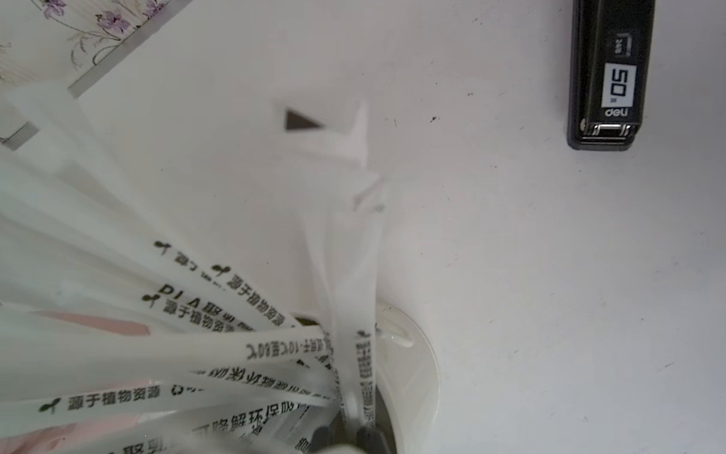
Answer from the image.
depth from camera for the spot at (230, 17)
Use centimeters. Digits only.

31.7

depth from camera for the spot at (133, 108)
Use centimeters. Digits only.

33.5

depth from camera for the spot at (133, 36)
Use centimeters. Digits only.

36.5

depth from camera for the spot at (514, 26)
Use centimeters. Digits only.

25.3

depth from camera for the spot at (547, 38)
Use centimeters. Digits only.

24.6

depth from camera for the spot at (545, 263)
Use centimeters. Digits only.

23.3

